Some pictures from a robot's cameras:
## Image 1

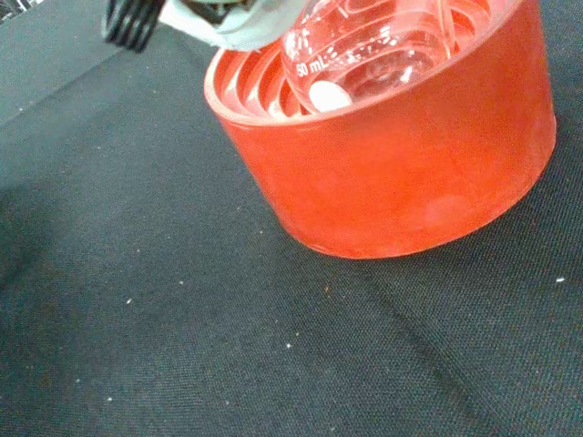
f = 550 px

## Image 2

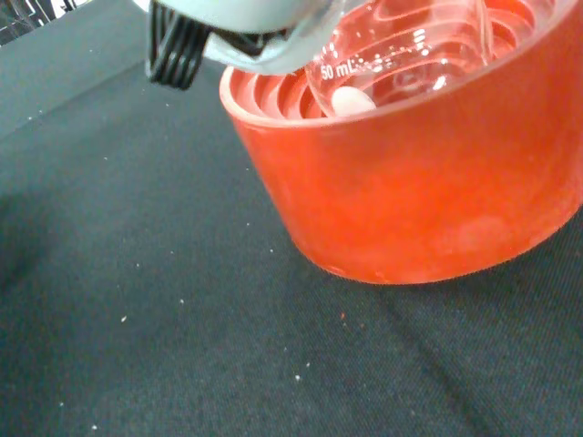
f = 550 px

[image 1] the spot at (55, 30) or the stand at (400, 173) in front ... The stand at (400, 173).
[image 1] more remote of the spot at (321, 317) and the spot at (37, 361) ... The spot at (37, 361).
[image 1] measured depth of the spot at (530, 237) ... 14.3 cm.
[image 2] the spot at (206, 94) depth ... 29.3 cm.
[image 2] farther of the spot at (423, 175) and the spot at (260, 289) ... The spot at (260, 289).
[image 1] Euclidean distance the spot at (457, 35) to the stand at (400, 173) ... 5.5 cm.
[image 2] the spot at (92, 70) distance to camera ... 40.8 cm.
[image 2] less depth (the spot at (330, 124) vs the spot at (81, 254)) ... The spot at (330, 124).
